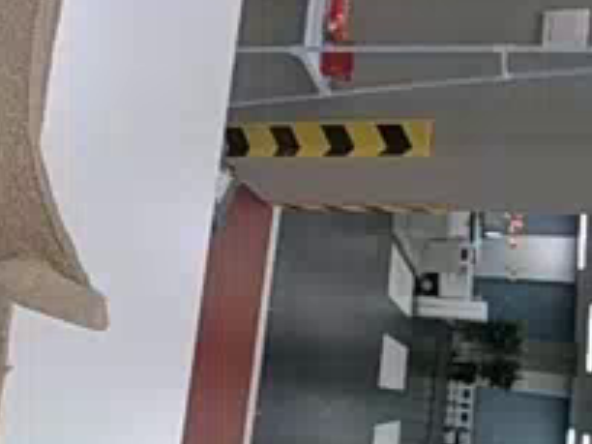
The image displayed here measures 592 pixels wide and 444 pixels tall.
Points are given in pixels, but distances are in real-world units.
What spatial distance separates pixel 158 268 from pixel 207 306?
7.221 feet

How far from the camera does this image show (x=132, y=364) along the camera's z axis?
420 mm

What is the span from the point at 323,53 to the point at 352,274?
3.14 m

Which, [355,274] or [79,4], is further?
[355,274]

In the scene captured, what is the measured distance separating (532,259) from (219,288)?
11009 mm

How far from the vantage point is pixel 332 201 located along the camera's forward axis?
2.83 meters

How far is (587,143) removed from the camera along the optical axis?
2030 mm

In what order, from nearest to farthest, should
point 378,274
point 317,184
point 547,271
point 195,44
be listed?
point 195,44, point 317,184, point 378,274, point 547,271

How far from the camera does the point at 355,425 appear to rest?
5.47 m

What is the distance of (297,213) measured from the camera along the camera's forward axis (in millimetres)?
3628

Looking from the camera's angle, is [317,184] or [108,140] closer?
[108,140]

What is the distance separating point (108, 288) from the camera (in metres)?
0.39

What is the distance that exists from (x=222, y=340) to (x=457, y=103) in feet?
4.54

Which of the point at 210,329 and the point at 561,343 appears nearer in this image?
the point at 210,329

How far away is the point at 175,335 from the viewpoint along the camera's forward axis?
0.48 meters

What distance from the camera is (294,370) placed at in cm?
373.6

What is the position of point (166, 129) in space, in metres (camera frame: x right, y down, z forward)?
(-0.095, -0.067, 0.455)

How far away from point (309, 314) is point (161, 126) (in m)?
3.60

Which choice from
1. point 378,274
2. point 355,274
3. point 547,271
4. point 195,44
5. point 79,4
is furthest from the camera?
point 547,271

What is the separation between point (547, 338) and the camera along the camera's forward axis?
12.76m

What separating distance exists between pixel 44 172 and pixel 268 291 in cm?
298.0

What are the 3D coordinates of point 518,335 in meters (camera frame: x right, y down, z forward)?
(4.258, 2.238, 12.906)

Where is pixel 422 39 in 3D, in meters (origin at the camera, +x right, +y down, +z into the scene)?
(0.403, -0.600, 2.216)
